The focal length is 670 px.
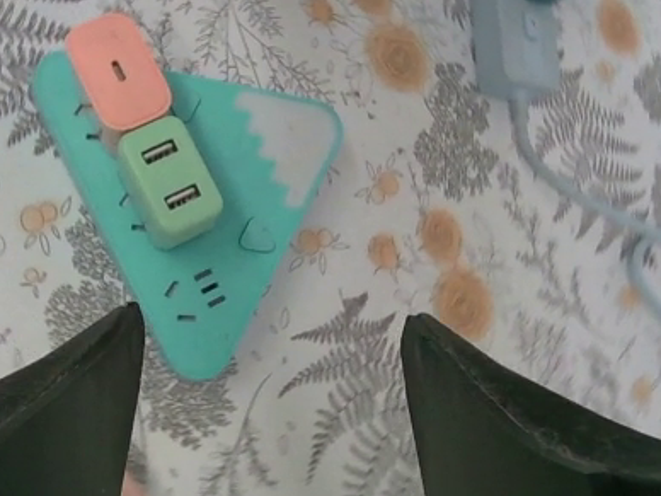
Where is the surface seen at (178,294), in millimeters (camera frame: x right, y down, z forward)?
(-63, 19, 275)

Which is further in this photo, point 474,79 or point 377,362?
point 474,79

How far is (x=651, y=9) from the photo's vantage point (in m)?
0.509

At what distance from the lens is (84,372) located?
102mm

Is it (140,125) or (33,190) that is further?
(33,190)

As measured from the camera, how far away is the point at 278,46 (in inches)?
14.04

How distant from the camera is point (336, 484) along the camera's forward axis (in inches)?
12.88

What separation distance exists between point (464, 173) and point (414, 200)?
4.1 centimetres

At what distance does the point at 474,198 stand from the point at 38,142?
0.792 ft

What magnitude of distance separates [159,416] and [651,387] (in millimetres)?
313

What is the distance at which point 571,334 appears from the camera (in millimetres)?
415

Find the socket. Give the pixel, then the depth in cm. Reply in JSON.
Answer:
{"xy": [210, 314], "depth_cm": 27.8}

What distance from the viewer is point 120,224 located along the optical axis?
269 mm

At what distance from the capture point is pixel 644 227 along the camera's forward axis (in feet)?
1.513

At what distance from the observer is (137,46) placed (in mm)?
238

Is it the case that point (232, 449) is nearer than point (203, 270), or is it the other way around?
point (203, 270)

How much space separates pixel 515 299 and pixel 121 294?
226mm

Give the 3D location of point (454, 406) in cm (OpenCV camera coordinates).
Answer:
(1.9, 2.5, 10.8)
